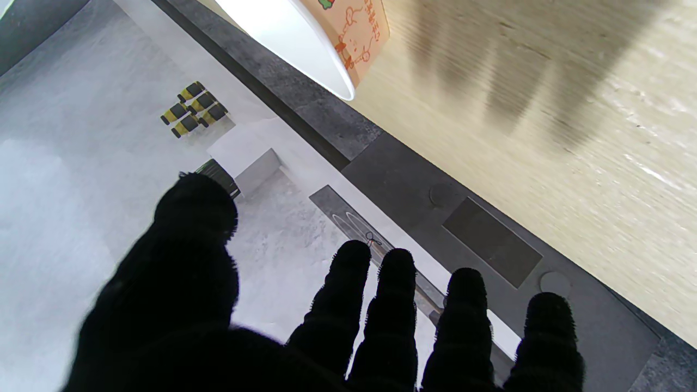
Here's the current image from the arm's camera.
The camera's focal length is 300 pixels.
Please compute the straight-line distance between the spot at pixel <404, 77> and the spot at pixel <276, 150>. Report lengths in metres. Approximately 0.300 metres.
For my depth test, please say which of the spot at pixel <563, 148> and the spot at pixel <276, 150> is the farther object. The spot at pixel <276, 150> lies farther out.
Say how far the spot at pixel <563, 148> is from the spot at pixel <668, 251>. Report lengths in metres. Roughly 0.106 metres.
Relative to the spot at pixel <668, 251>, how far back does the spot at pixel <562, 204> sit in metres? Estimated 0.044 metres.
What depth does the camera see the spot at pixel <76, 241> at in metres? Estimated at 0.488 metres.
